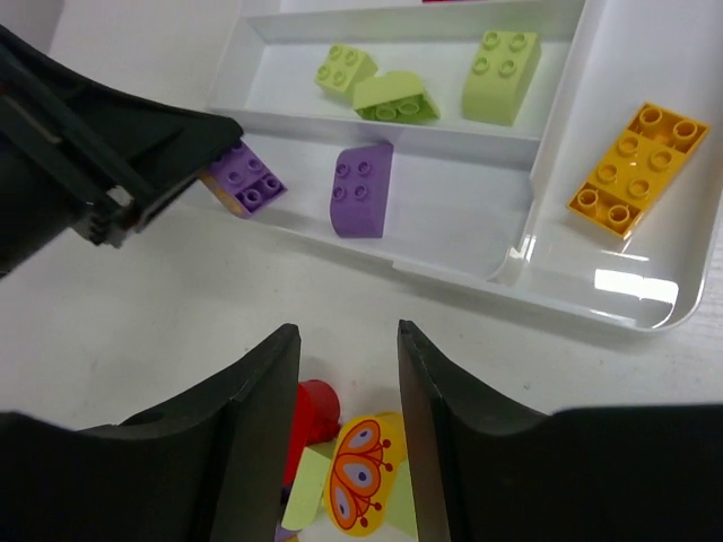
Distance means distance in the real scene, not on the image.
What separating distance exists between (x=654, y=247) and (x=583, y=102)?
0.297 ft

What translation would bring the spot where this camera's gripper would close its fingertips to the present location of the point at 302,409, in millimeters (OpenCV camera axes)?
(-31, 60, 111)

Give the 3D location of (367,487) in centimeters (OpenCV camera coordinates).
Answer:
(0.2, 11.2, 23.3)

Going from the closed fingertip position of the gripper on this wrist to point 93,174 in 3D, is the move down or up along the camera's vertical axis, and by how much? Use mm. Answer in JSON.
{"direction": "up", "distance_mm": 65}

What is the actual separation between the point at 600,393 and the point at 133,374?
35.5cm

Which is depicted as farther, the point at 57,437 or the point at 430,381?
the point at 430,381

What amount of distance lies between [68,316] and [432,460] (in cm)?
48.1

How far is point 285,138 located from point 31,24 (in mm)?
537

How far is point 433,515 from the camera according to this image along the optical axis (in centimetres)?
7.5

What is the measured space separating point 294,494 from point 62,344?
32.3 cm

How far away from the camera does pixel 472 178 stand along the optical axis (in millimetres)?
268

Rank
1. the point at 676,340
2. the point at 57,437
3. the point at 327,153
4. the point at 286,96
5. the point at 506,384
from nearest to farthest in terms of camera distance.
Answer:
the point at 57,437, the point at 676,340, the point at 506,384, the point at 327,153, the point at 286,96

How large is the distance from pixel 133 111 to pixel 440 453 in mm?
234

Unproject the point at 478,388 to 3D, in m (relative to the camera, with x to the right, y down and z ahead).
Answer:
(0.023, 0.023, 0.090)

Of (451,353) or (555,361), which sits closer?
(555,361)

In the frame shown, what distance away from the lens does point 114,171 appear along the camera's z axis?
0.669 feet

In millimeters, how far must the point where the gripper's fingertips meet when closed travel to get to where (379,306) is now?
138

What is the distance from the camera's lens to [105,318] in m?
0.415

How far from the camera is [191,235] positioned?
381mm

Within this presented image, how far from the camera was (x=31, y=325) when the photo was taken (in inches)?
18.60

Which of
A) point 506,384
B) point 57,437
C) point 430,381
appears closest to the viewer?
point 57,437

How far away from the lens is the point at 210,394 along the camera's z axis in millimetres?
88

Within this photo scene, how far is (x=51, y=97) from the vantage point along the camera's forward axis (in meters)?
0.195

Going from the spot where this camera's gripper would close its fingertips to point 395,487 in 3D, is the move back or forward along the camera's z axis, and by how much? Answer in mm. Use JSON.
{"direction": "forward", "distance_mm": 78}

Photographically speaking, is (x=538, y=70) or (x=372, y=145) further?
(x=372, y=145)

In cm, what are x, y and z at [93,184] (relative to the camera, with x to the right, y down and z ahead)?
(-12.1, -4.0, 19.7)

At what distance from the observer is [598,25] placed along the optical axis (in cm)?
25.0
